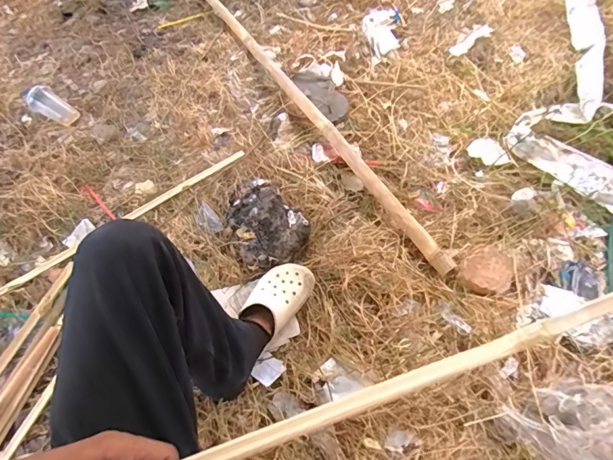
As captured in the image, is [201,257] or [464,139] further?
[464,139]

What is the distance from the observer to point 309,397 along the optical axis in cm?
75.6

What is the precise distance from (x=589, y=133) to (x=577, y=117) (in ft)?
0.244

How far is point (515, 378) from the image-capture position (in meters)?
0.788

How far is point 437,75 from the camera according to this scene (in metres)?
1.249

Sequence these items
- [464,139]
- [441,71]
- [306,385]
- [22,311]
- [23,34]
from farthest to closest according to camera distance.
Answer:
1. [23,34]
2. [441,71]
3. [464,139]
4. [22,311]
5. [306,385]

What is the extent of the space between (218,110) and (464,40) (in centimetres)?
80.4

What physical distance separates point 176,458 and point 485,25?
146.2 centimetres

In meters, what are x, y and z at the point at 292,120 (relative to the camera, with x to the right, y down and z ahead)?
(-0.046, -0.329, 1.191)

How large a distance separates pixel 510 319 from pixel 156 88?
1.157 meters

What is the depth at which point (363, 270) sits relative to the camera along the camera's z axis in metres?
0.897

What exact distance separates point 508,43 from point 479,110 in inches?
11.47

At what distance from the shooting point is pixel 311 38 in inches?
54.57

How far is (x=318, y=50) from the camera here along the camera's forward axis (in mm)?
1346

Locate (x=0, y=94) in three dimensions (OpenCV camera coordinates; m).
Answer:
(-1.017, -0.449, 1.217)

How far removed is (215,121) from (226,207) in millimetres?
330

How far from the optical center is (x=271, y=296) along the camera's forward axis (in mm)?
825

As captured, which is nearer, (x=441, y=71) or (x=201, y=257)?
(x=201, y=257)

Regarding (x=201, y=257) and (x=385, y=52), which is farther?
(x=385, y=52)

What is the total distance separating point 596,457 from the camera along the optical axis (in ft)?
2.236

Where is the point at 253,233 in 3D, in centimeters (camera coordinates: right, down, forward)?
(-12.4, 0.8, 89.3)

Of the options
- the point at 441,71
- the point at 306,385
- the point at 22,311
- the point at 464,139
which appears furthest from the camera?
the point at 441,71

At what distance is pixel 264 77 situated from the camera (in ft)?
4.138
